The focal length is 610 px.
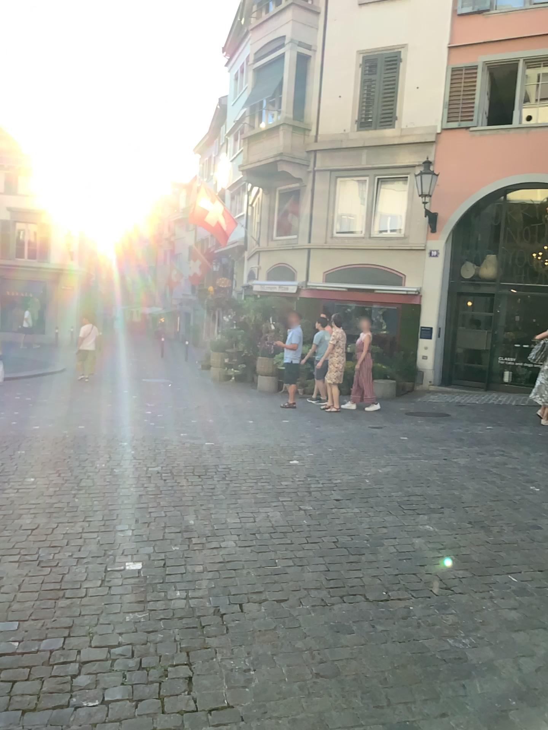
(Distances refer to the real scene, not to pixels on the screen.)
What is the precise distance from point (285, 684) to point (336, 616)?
63 cm

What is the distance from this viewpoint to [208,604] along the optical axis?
2.98 m

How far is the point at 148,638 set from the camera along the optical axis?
264 cm

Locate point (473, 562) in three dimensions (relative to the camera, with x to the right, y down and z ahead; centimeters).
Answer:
(120, 122, 366)

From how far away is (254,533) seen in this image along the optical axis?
4.02 metres

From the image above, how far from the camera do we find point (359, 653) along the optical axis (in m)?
2.56

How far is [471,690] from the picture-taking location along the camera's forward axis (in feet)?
7.58

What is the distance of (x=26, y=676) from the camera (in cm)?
234

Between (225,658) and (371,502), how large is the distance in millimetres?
2514

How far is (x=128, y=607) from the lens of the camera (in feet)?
9.59

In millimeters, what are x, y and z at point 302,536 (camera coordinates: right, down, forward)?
(194, 1172, 4000)

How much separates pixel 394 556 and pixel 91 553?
5.91ft

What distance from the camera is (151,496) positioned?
4.70 metres

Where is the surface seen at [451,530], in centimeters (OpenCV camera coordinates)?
(123, 120, 423)

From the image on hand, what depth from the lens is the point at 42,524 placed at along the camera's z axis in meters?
4.02
